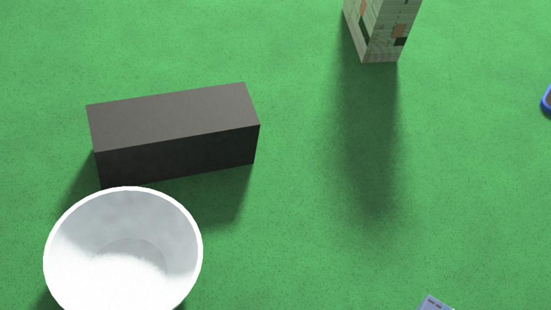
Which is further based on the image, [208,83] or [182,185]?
[208,83]

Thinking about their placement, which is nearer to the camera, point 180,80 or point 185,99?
point 185,99

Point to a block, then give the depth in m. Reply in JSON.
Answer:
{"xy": [173, 135], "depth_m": 0.432}

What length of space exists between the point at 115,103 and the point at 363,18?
0.24 meters

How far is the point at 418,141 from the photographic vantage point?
1.724 ft

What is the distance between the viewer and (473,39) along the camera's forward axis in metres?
0.61

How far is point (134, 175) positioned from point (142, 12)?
0.642 feet

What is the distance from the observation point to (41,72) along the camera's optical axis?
516 mm

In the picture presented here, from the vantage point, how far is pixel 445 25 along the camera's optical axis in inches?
24.43

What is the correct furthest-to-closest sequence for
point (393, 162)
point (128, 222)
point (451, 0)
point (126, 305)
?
1. point (451, 0)
2. point (393, 162)
3. point (128, 222)
4. point (126, 305)

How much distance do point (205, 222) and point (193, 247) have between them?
0.04 m

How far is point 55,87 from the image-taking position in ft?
1.67

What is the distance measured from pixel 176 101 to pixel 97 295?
0.15 m

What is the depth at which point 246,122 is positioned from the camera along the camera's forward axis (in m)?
0.45

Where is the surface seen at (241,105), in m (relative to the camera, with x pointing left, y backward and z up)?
(0.025, -0.456, 0.037)

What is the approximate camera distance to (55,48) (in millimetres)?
534

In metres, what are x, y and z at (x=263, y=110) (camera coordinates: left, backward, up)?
(0.010, -0.523, 0.039)

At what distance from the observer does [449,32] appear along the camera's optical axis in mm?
615

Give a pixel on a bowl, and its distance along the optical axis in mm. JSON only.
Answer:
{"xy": [123, 252], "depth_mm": 426}
